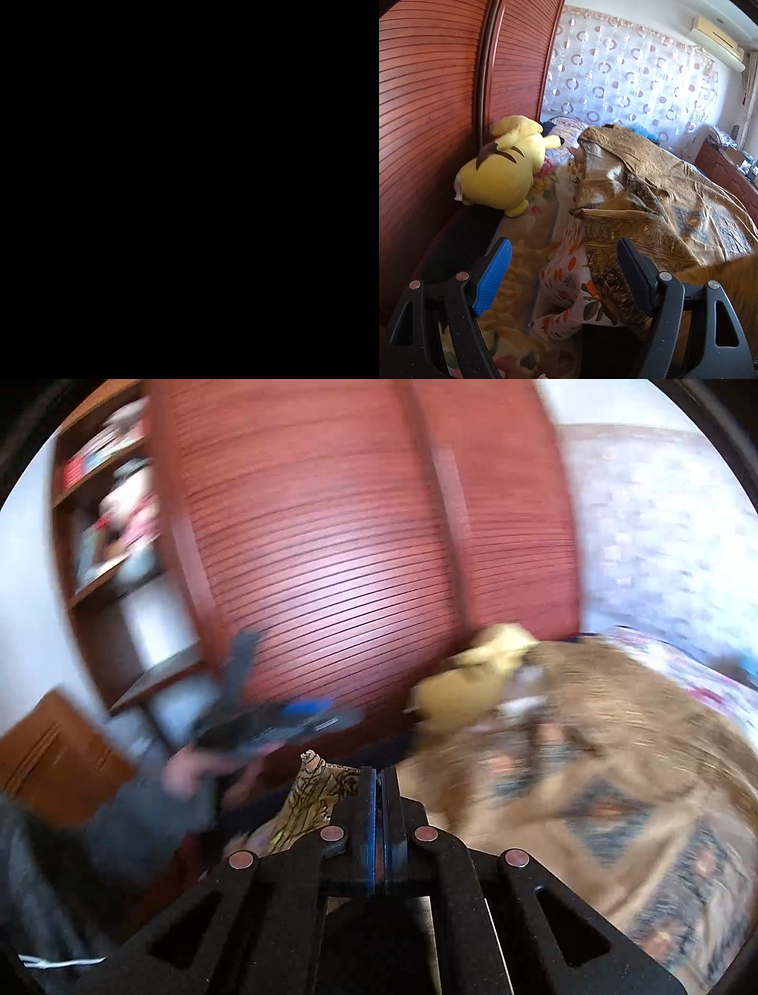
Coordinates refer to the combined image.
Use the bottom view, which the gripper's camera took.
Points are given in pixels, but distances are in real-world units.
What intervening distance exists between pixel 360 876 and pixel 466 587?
0.893 metres

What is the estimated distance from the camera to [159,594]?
2.485ft

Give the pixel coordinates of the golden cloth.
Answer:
(313, 797)

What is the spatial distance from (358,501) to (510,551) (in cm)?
53.7

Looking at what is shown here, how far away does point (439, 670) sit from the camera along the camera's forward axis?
3.057 ft

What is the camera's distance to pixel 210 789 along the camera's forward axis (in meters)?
0.292

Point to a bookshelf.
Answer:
(109, 521)

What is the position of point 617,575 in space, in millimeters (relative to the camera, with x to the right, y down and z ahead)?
(1545, -802, 1314)

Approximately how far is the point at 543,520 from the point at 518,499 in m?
0.164

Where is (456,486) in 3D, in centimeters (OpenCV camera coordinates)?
(22.8, -62.6, 68.1)

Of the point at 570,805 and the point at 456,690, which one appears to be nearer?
the point at 570,805

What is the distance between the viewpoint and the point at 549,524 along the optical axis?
0.862 meters

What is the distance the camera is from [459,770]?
0.312m

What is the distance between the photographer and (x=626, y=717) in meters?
0.301

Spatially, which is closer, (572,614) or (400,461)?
(400,461)

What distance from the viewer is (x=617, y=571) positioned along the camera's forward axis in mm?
1301

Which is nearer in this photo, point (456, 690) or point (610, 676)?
point (610, 676)

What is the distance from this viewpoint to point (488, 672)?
0.690 m

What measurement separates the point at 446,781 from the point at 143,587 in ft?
3.566
